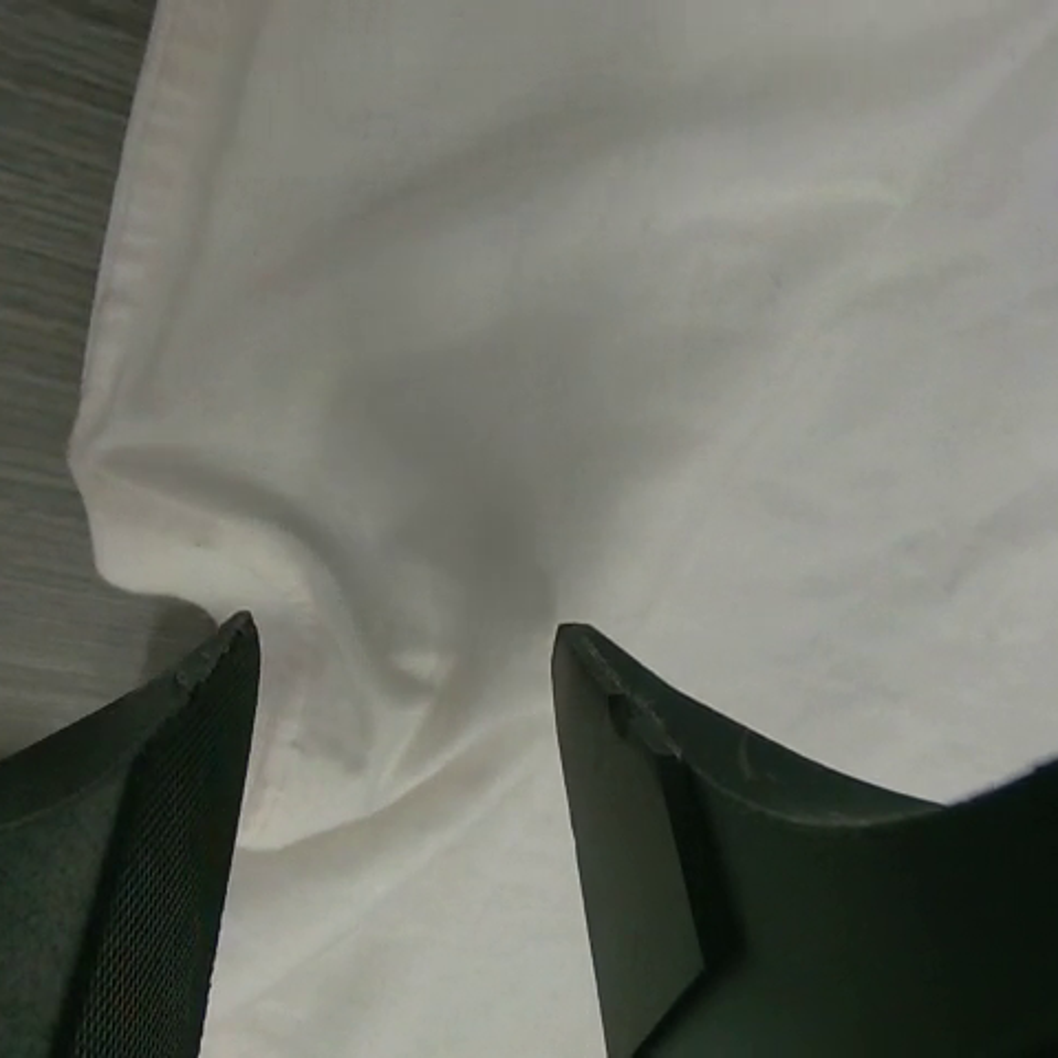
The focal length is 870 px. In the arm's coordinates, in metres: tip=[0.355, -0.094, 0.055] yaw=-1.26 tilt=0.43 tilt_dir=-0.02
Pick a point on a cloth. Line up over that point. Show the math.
Cloth: pixel (697, 329)
Spot straight below the gripper: (386, 536)
Offset right in the picture ≈ 0.062 m
Offset up in the picture ≈ 0.043 m
Picture right, in the arm's axes = (cos(yaw), sin(yaw)) = (cos(-1.26), sin(-1.26)) = (0.306, -0.952)
Picture up, in the arm's axes = (-sin(yaw), cos(yaw)) = (0.952, 0.306)
Move = offset right · picture right + offset up · picture up = 0.062 · (0.306, -0.952) + 0.043 · (0.952, 0.306) = (0.060, -0.046) m
Target = tip + move = (0.355, -0.094) + (0.060, -0.046) = (0.415, -0.140) m
Length of the move = √(0.060² + (-0.046)²) = 0.076 m
Lined up before moving (within 0.02 m)? 0.076 ≥ 0.02, so no
